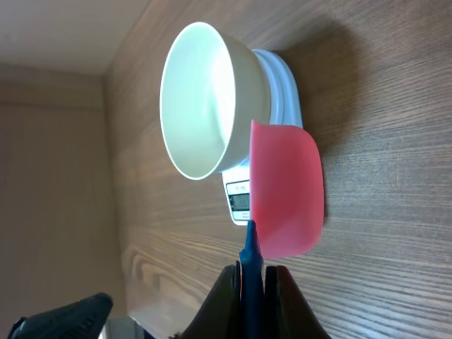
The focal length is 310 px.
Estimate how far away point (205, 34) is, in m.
0.331
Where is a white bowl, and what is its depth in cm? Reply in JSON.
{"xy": [216, 98], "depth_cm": 40.1}
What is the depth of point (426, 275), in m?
0.256
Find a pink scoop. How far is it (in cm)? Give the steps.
Pixel: (286, 179)
Endpoints: (285, 125), (288, 255)
Apparent span = √((288 − 285)² + (255 − 125)²) = 130 px
Physical span ≈ 6.1 cm
Depth = focal length × physical span ÷ apparent span = 310 × 6.1 ÷ 130 = 14.5 cm
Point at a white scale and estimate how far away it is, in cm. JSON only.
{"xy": [284, 116], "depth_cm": 33.1}
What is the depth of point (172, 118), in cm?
40.1
